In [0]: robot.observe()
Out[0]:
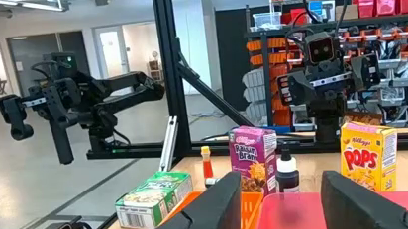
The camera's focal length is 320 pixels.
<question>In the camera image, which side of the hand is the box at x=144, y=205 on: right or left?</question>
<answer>Left</answer>
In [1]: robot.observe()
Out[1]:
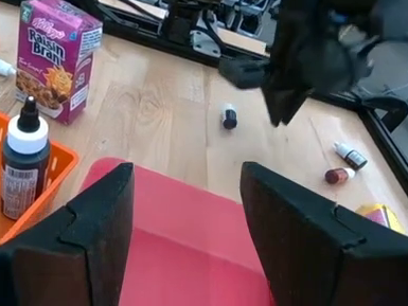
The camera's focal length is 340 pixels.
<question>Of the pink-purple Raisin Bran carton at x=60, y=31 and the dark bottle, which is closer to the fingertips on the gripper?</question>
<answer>The dark bottle</answer>
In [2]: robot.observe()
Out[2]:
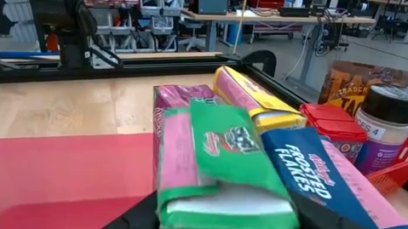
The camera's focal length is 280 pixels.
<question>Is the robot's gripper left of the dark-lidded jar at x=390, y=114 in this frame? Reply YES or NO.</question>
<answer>YES</answer>
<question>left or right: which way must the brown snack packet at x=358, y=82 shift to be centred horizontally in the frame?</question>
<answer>Left</answer>
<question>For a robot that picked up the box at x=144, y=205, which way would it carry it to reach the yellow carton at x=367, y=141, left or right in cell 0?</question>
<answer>Right</answer>
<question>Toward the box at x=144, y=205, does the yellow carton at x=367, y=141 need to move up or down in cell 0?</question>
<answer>Down</answer>
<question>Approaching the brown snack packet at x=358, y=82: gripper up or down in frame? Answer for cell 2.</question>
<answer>Up</answer>
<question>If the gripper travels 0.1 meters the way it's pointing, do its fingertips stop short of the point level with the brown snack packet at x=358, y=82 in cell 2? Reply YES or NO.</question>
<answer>YES</answer>
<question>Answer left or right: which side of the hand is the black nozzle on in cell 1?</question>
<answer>Left</answer>
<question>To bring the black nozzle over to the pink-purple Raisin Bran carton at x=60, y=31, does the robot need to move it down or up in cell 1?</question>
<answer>Up</answer>
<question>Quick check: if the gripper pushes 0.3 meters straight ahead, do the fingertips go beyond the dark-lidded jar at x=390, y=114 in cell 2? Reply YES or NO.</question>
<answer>YES</answer>
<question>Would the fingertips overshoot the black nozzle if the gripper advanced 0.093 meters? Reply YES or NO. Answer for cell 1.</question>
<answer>NO</answer>
